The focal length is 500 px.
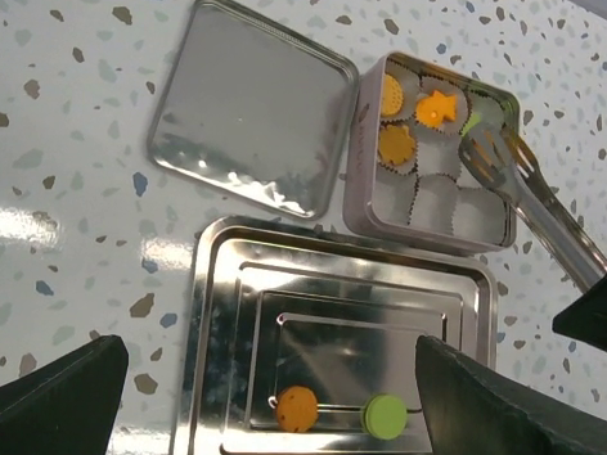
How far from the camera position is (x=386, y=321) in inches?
20.53

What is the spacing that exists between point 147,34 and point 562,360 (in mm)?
598

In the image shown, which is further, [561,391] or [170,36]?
[561,391]

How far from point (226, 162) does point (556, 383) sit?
475 millimetres

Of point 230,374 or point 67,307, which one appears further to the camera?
point 230,374

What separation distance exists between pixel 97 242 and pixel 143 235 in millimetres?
39

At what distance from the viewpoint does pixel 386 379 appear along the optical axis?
51.0 cm

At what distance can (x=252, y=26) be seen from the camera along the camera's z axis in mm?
519

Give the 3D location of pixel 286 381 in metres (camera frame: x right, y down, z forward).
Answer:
(-0.017, 0.146, 0.467)

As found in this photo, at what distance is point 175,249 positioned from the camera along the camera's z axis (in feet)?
1.471

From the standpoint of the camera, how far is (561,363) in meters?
0.613

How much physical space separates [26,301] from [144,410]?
5.19 inches

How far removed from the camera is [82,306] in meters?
0.409

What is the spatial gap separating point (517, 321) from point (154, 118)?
46.4 cm

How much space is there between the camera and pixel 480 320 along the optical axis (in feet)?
1.869

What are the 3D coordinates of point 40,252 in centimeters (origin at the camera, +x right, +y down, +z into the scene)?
(-21.5, 2.1, 40.4)

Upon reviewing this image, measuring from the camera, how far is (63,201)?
0.418m

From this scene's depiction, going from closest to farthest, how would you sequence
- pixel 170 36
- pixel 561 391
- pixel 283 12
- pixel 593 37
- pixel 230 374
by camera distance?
pixel 230 374 → pixel 170 36 → pixel 283 12 → pixel 561 391 → pixel 593 37

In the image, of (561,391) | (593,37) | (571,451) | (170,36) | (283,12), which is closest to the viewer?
(571,451)

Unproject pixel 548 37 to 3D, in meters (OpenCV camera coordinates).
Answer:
(0.332, -0.256, 0.698)

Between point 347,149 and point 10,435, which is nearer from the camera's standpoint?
point 10,435

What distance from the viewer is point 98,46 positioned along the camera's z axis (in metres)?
0.453

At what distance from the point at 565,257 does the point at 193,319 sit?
0.306 meters
